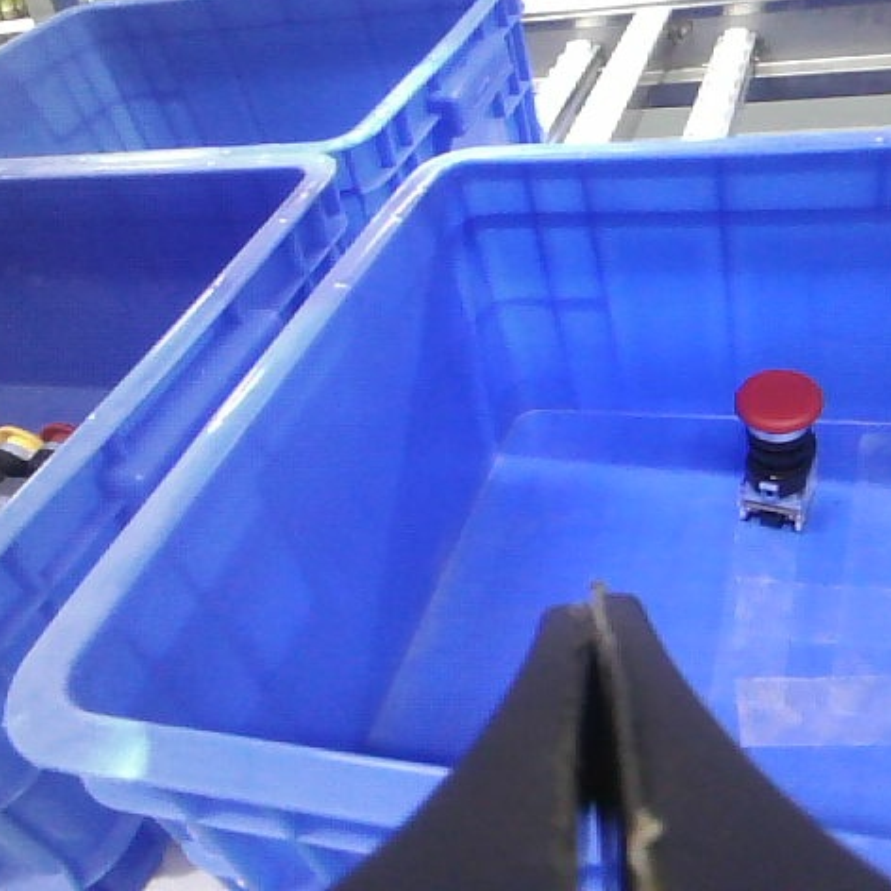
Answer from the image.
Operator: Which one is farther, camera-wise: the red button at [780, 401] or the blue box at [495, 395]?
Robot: The blue box is the more distant one.
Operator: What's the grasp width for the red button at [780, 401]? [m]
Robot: About 0.036m.
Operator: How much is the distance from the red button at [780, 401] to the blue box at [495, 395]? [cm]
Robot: Roughly 17.2cm in a straight line.
